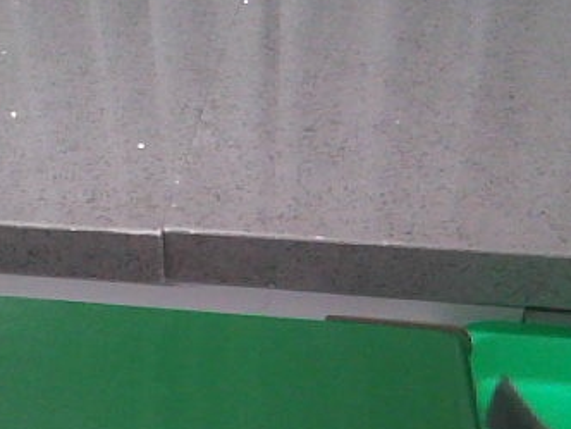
line length the spot at (441, 422) to the spot at (313, 192) (mm): 188
the spot at (430, 362) z-depth (mm): 463
the spot at (363, 81) distance to camera (mm): 719
